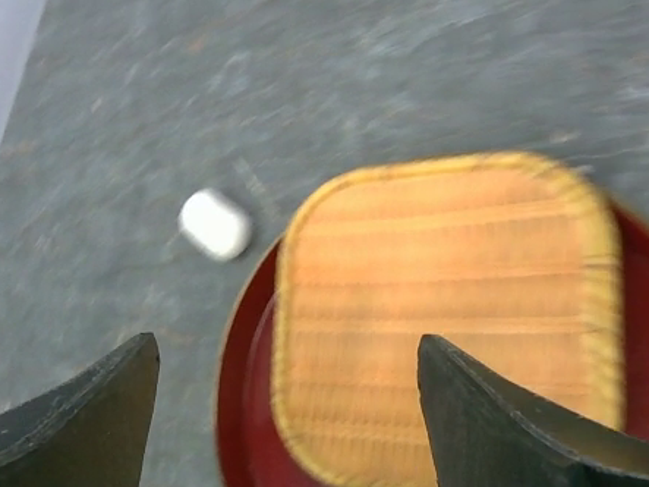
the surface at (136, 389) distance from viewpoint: 12.5 cm.
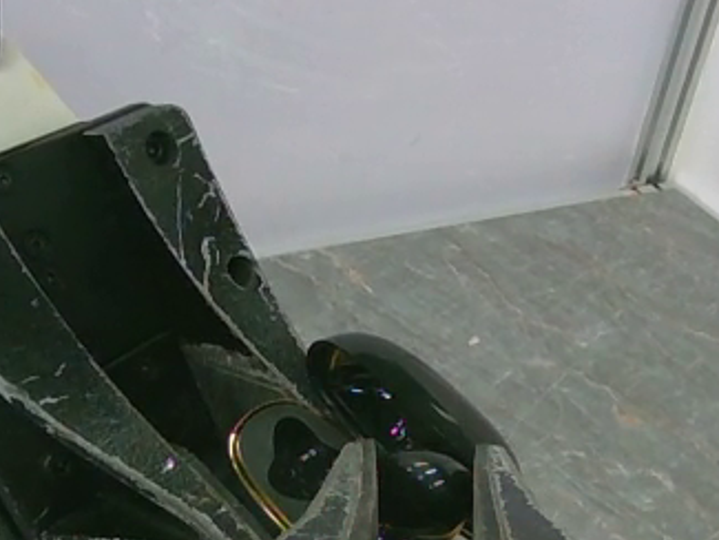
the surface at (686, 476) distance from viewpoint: 54.2 cm.
